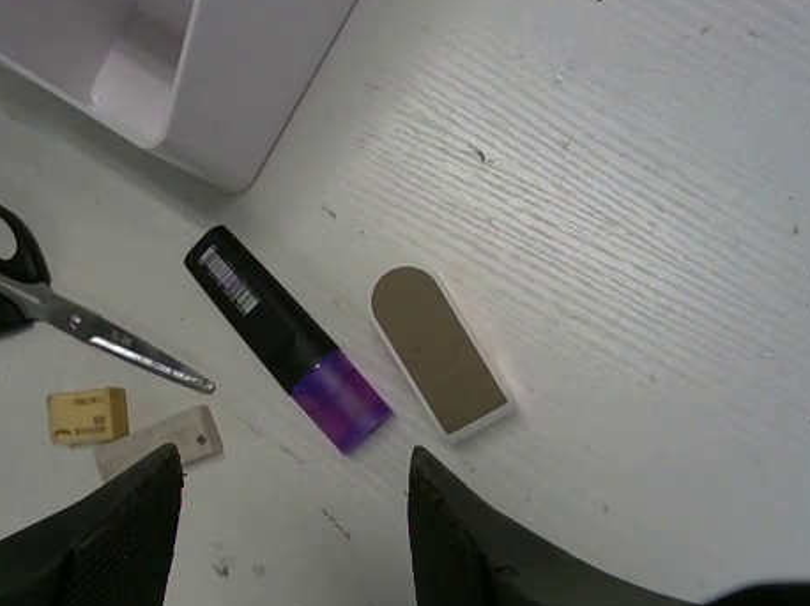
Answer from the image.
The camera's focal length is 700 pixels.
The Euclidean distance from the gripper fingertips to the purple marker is 0.119 m.
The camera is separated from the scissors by 0.318 m.
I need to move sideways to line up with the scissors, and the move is 0.137 m to the left.
